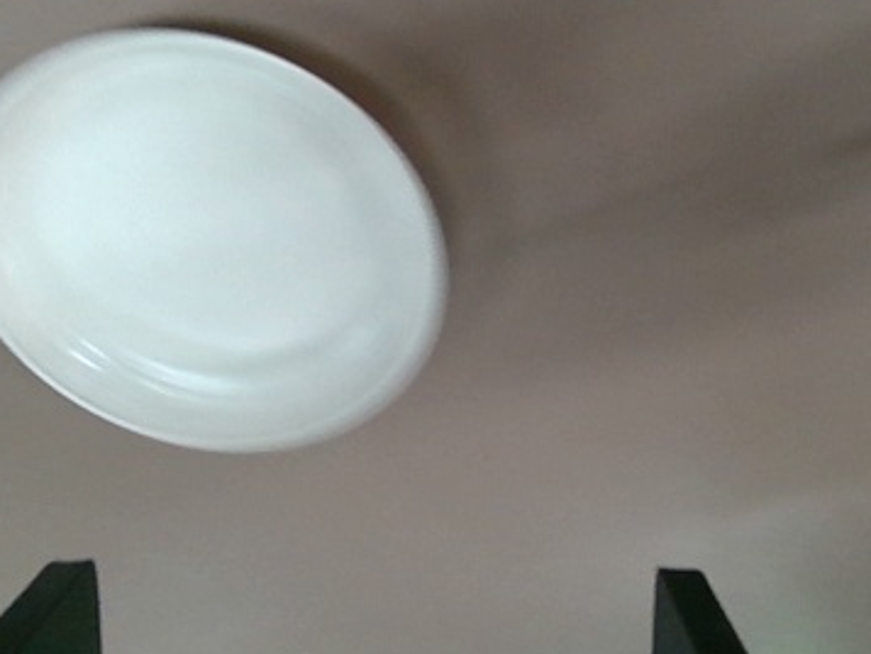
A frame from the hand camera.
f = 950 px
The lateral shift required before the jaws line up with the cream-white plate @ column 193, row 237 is 10 cm to the left.
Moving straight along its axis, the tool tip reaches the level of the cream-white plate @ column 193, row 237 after 25 cm.
